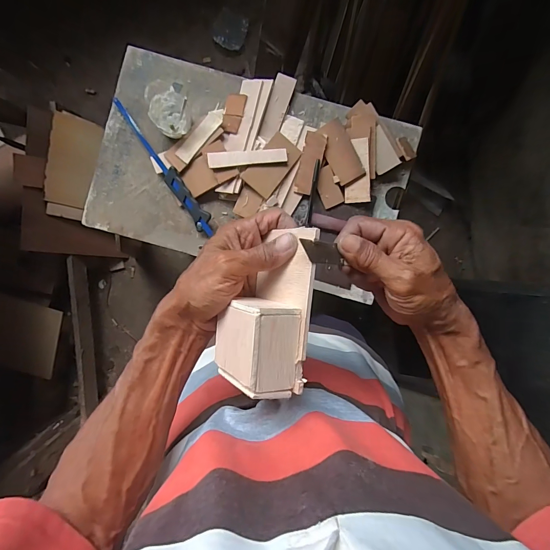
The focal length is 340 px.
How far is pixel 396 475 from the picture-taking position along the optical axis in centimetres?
23.3

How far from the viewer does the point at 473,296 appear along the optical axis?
26.39 inches

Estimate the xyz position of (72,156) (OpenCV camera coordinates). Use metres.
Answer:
(-0.590, -0.345, 0.994)

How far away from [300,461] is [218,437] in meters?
0.07

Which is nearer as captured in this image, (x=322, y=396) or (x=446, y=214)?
(x=322, y=396)

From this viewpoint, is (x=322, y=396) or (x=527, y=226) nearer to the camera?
(x=322, y=396)

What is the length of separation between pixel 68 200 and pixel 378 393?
3.374ft

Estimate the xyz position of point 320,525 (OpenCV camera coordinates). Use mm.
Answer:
(25, 135, 184)

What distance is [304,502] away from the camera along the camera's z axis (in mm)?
203

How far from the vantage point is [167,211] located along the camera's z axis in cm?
64.7

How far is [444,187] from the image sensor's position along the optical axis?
3.694 feet

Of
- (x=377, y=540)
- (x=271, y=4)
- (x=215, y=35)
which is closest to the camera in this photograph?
(x=377, y=540)

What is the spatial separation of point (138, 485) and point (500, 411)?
306 millimetres

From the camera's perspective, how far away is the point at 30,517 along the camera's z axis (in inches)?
9.47

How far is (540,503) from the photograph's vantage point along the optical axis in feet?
0.86

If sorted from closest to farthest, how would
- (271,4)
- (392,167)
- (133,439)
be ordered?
(133,439) → (392,167) → (271,4)

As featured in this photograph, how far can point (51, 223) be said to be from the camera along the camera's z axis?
1.00m

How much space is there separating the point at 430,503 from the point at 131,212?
0.62 metres

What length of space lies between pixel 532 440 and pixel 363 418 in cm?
13.5

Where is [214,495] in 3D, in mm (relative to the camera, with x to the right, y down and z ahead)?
(-37, 136, 210)

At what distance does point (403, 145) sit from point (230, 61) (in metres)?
0.86

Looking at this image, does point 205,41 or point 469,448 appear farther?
point 205,41

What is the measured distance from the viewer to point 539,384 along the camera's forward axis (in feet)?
1.86
